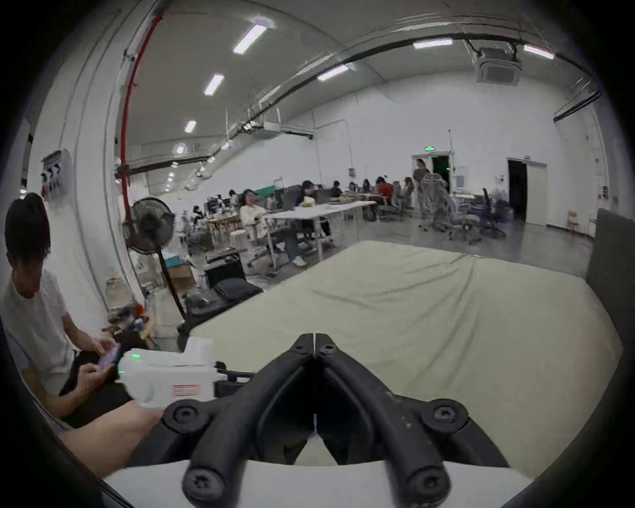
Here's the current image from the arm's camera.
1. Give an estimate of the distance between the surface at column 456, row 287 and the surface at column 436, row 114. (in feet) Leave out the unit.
24
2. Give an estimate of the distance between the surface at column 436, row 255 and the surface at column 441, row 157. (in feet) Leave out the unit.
21
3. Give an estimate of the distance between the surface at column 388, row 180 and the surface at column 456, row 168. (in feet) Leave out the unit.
10
